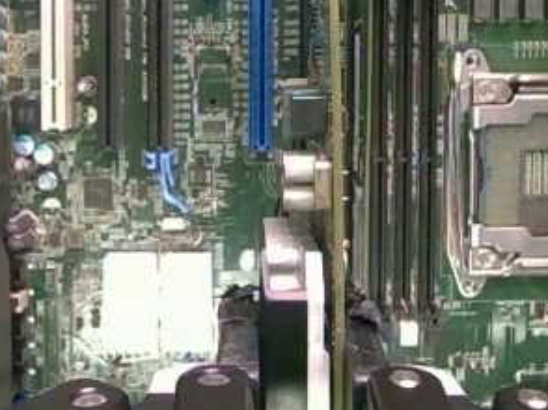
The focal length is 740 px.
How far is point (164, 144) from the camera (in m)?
0.301
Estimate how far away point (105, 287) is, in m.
0.300
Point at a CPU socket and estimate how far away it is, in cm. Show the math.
Location: (537, 163)
Endpoints: (537, 73), (537, 274)
Span in the image = 274 - 73 = 201 px
True span ≈ 8.3 cm
Distance = focal length × true span / span in the image = 740 × 8.3 / 201 = 30.6 cm
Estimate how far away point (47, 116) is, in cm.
28.9
